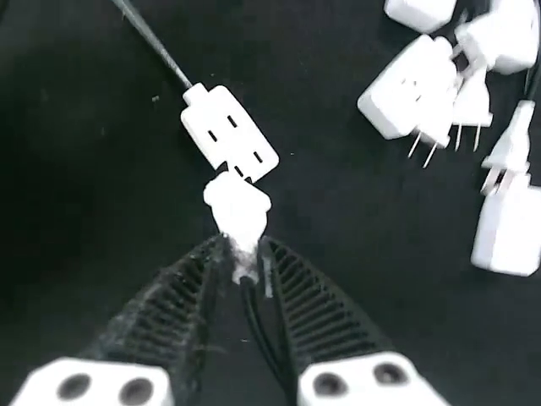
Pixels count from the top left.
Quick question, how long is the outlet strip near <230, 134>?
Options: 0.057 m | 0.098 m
0.057 m
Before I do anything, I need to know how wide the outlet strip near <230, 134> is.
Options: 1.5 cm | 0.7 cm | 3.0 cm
3.0 cm
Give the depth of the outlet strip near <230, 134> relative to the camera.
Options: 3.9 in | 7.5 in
7.5 in
